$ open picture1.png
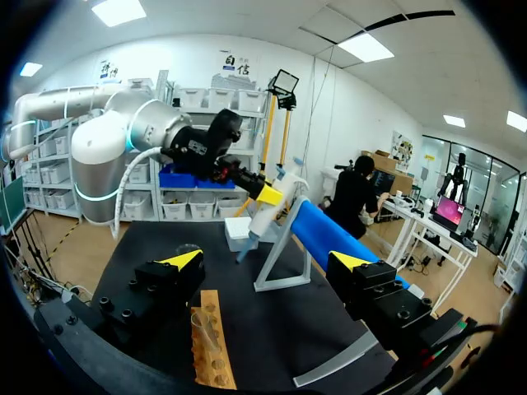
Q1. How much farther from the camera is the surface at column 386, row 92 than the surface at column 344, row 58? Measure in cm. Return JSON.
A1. {"value_cm": 62}

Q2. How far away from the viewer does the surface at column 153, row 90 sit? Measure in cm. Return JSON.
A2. {"value_cm": 150}

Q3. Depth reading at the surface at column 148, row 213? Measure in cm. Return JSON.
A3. {"value_cm": 177}

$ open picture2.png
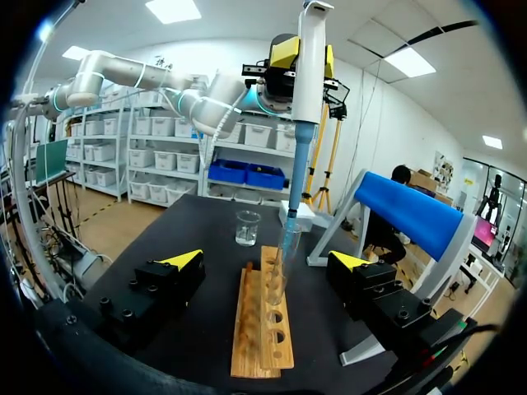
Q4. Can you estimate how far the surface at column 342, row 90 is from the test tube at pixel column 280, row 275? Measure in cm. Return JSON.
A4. {"value_cm": 191}

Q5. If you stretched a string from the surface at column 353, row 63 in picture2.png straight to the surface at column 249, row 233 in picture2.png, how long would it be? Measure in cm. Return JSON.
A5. {"value_cm": 296}

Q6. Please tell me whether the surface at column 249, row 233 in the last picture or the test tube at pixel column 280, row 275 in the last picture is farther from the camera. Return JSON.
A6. {"value": "surface at column 249, row 233 in the last picture"}

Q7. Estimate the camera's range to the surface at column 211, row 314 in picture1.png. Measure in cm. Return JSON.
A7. {"value_cm": 25}

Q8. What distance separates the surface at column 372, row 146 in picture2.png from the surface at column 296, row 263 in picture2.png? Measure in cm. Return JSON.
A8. {"value_cm": 271}

